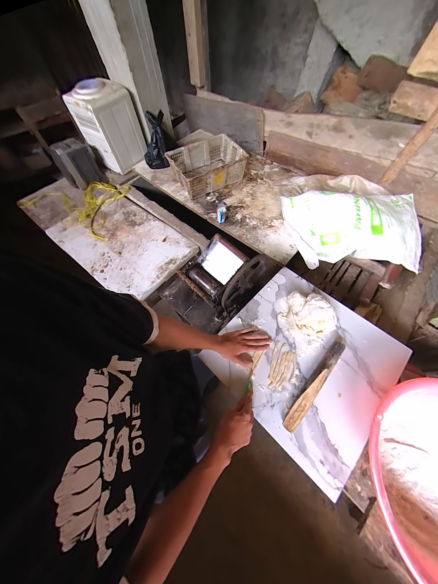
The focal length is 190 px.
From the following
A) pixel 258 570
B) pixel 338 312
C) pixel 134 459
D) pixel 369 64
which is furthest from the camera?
pixel 369 64

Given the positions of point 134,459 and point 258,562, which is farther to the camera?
point 258,562

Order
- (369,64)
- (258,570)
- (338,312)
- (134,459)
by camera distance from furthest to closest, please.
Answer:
(369,64) > (258,570) > (338,312) > (134,459)

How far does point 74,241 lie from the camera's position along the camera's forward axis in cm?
117.8

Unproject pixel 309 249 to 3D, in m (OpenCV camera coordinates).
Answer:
(0.468, -0.221, 0.973)

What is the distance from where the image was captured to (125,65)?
2.909ft

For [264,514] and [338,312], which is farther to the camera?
[264,514]

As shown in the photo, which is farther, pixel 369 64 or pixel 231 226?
pixel 369 64

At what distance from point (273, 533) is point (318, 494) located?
33.7 cm

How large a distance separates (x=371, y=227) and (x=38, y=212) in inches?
77.83

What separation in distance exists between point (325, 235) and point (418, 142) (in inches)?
26.05

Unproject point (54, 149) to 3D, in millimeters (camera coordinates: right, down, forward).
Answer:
(-1003, -866, 1141)

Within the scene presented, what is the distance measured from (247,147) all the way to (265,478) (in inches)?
90.49

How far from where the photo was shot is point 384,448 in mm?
498

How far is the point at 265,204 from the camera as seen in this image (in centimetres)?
124.4

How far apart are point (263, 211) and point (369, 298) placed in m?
0.80

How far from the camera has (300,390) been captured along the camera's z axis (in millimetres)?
561

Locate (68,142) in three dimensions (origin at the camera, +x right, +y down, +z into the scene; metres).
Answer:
(-0.973, -0.964, 1.210)

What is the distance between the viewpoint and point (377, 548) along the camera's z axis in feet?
1.40

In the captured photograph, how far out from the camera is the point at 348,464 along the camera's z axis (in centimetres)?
48.3

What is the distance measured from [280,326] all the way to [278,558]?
1389mm

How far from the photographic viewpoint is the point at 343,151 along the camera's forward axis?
122.5 cm

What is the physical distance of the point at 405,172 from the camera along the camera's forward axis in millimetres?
1086
